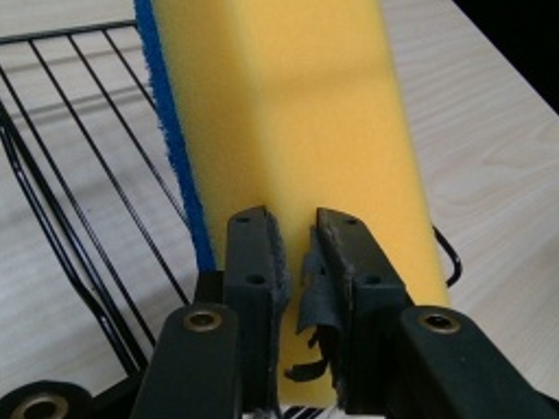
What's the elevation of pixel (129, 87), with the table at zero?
0.0 in.
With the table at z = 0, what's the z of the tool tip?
4.3 in.
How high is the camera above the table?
7.9 in.
